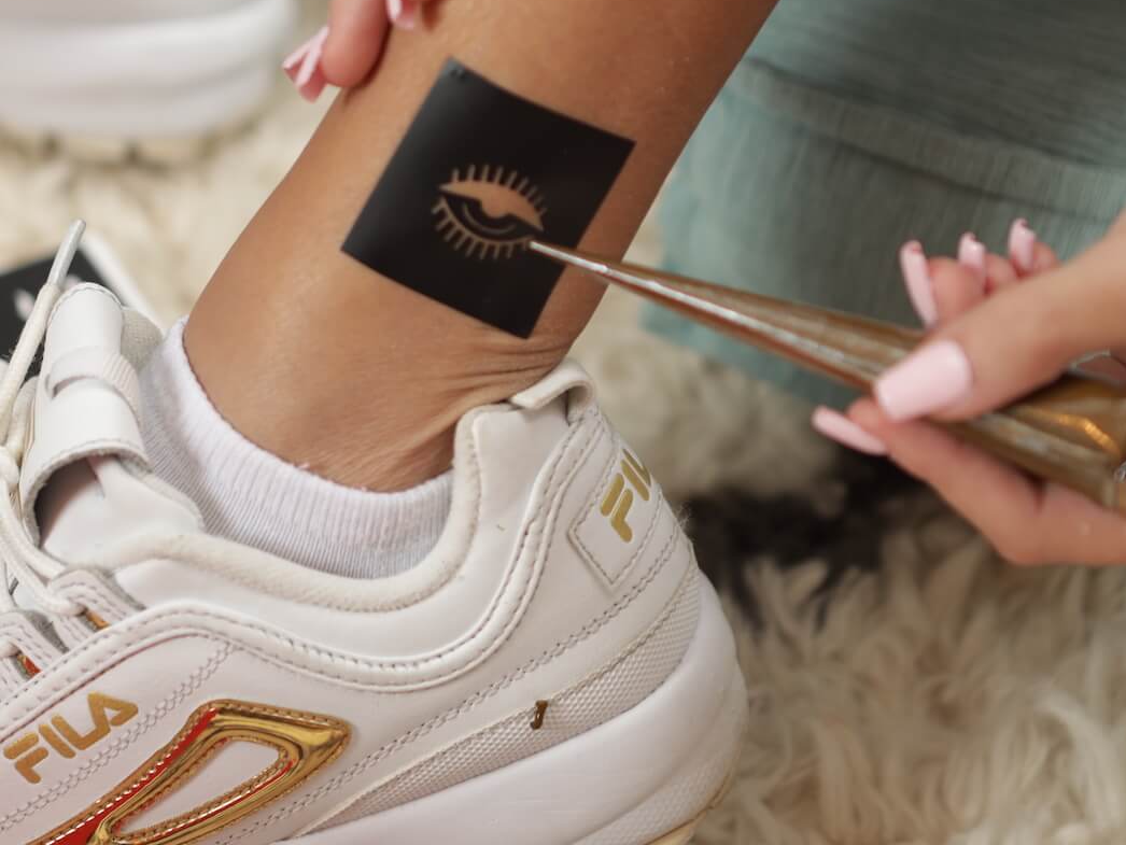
Looking at the picture, what's the actual width of the black square stencil?
Answer: 5.2 centimeters.
Please report the distance between the lens and the white ankle sock at (x=278, y=484).
Answer: 50.3 centimeters.
